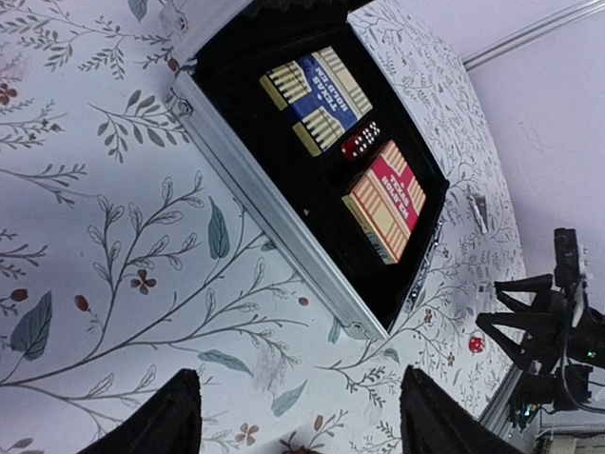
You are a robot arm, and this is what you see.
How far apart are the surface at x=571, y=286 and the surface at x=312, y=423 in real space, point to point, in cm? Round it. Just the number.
27

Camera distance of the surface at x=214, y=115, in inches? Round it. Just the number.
6

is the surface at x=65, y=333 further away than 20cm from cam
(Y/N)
N

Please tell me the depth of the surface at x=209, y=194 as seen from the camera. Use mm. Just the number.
180

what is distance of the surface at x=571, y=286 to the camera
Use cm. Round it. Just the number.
24

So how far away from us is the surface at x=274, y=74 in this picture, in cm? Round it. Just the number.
19

